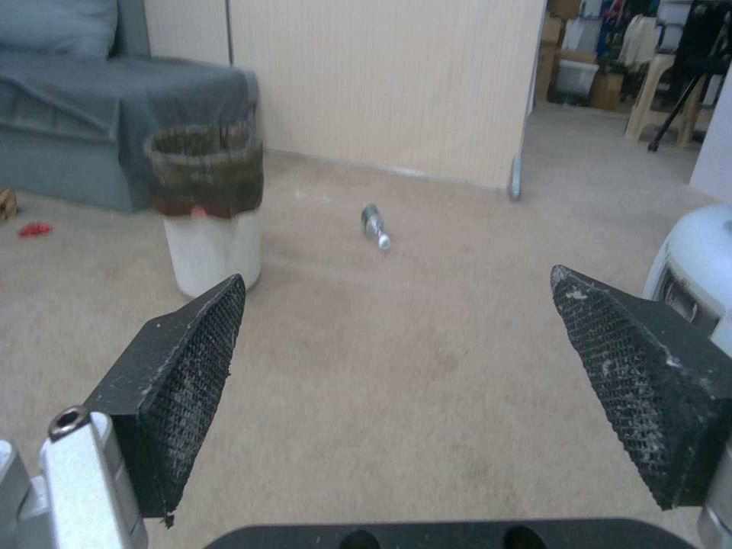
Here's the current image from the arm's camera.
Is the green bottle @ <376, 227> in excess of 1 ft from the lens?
yes

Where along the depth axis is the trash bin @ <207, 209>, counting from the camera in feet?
around 2.3 ft

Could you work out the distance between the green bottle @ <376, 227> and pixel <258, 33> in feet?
around 3.1 ft

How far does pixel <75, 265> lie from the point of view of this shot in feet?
around 2.9 ft

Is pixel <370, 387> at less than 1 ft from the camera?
no

